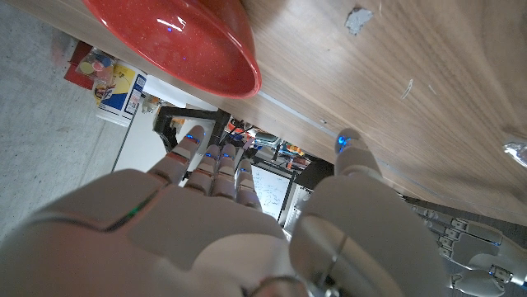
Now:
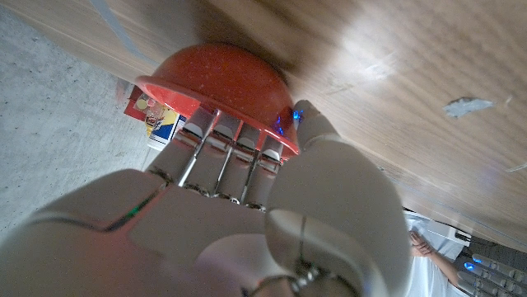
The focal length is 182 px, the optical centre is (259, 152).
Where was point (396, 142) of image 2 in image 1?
[326, 80]
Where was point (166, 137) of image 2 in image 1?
[119, 107]
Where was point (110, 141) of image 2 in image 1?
[48, 111]
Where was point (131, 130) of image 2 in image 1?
[76, 103]
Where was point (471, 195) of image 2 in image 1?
[389, 138]
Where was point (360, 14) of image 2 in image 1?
out of view
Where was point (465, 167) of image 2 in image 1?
[377, 102]
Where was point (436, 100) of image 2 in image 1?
[338, 15]
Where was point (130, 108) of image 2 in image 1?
[72, 72]
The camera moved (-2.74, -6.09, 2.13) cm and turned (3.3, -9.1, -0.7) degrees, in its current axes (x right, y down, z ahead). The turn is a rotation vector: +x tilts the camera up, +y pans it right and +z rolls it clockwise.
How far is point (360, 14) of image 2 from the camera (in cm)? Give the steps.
Match in image 1: out of view, so can't triangulate
Depth by eye ~ 8.6 cm
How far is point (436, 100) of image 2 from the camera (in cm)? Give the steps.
Match in image 1: (338, 15)
Lens distortion: small, but non-square pixels can throw off triangulation
Depth by eye ~ 11.8 cm
